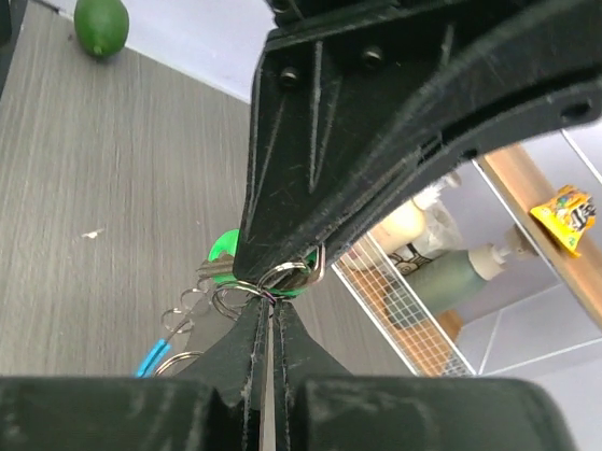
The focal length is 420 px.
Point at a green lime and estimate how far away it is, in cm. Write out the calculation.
Pixel: (101, 20)
Endpoints: (75, 29), (128, 29)
Size in pixels = 128 - 75 = 53 px
Actual size: about 6.1 cm
Distance = focal length * actual size / size in pixels = 420 * 6.1 / 53 = 48.3 cm
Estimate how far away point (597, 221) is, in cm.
56.8
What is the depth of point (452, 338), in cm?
69.8
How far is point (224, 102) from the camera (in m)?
0.650
